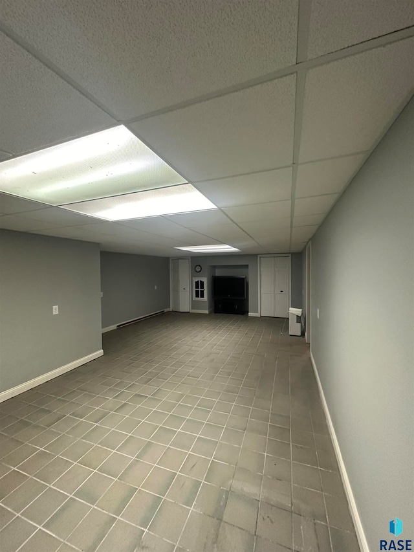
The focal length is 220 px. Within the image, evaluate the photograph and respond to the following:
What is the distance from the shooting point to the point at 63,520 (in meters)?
1.41

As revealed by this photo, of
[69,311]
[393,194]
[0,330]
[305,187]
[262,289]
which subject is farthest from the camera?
[262,289]

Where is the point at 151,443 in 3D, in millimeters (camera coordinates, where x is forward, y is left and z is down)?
(2035, 511, 1549)

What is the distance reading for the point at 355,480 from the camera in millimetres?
1398

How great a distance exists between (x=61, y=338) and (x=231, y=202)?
334cm

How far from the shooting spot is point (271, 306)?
7367mm

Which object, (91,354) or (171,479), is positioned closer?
(171,479)

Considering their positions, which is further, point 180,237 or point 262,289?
point 262,289

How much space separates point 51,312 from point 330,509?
3753 millimetres

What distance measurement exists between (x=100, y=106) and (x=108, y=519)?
226 centimetres

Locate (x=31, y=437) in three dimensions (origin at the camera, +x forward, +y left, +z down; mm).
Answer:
(2121, 1692, 1552)

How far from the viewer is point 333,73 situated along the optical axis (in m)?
0.63

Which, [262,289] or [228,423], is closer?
[228,423]

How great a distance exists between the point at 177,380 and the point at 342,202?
299 cm

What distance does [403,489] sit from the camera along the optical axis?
2.77 ft

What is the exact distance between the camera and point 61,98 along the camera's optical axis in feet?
2.36

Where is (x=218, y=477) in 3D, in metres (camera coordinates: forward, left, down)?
(1.70, -0.09, 1.55)

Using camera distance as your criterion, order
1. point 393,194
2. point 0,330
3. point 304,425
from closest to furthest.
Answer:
point 393,194 → point 304,425 → point 0,330

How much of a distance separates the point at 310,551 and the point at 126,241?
390cm

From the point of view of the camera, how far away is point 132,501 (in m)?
1.52

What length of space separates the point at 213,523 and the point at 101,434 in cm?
131

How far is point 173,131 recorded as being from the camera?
89 cm

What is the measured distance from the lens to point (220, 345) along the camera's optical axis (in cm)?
478
